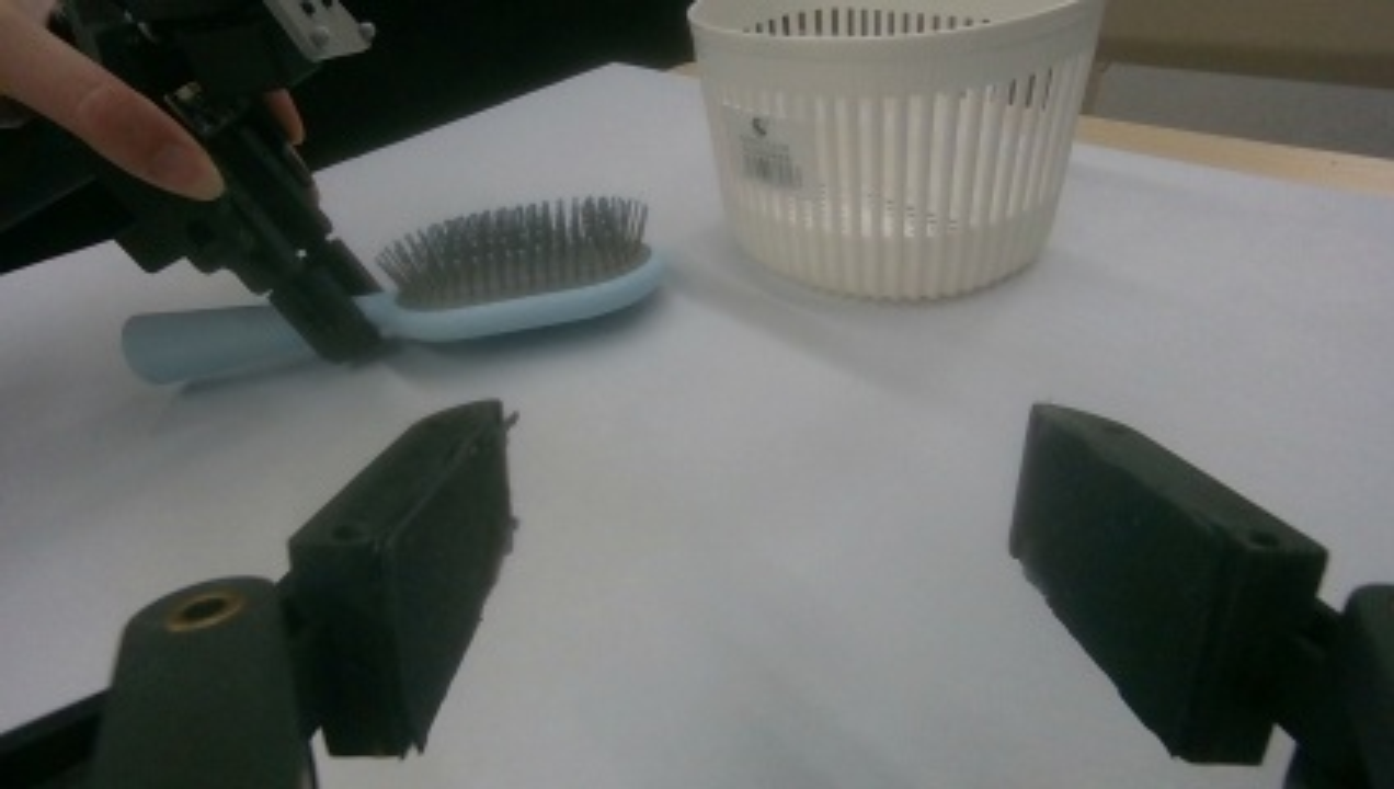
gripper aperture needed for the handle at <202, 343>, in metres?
approximately 0.027 m

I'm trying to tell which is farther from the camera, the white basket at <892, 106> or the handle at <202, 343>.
the handle

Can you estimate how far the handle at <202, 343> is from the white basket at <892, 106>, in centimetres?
approximately 28.2 cm

